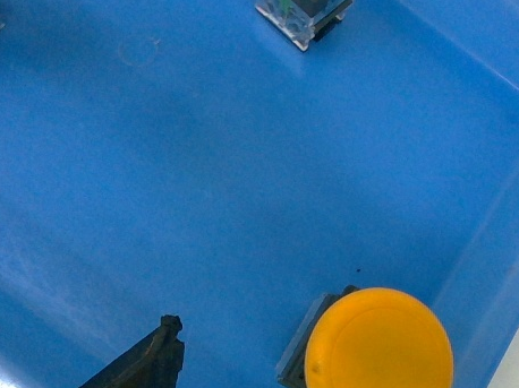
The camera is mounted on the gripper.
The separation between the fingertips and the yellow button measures 1.0cm.
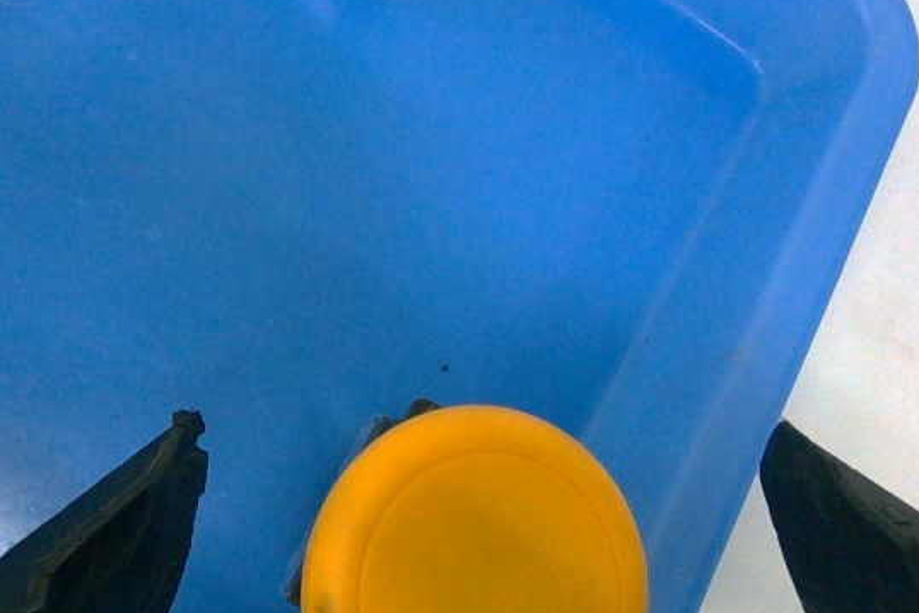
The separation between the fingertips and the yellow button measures 3.2cm.
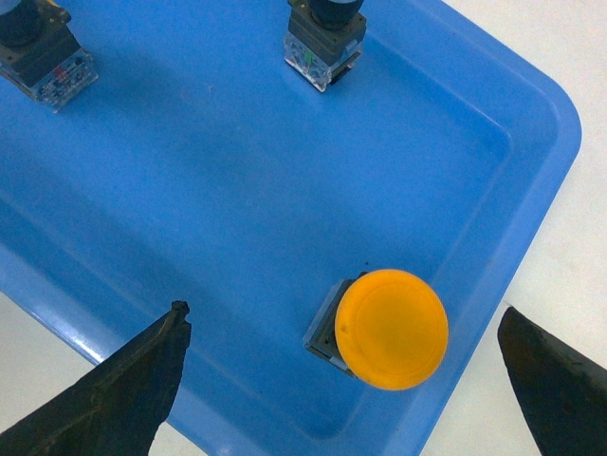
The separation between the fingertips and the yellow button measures 2.4cm.
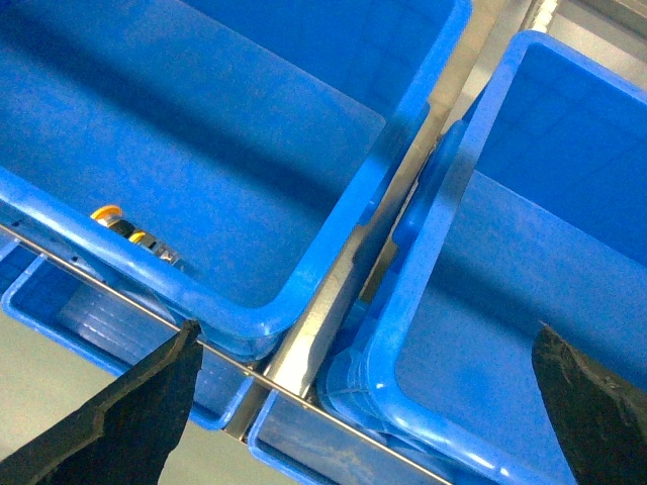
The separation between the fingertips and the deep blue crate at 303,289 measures 10.0cm.
